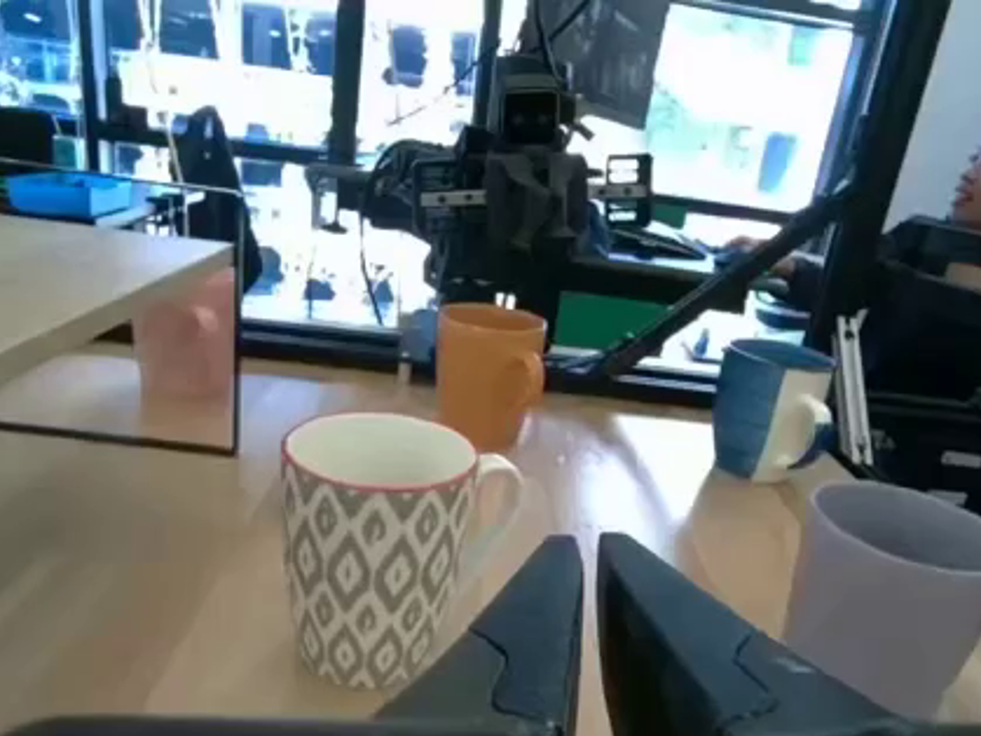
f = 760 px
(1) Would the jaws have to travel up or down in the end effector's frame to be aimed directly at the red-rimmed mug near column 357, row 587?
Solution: For pointing at the red-rimmed mug near column 357, row 587, the required vertical shift in the gripper's frame is down.
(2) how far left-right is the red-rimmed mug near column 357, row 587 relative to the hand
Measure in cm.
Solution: For the red-rimmed mug near column 357, row 587: 7 cm to the left.
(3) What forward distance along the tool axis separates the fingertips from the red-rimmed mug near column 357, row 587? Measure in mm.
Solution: Something like 173 mm.
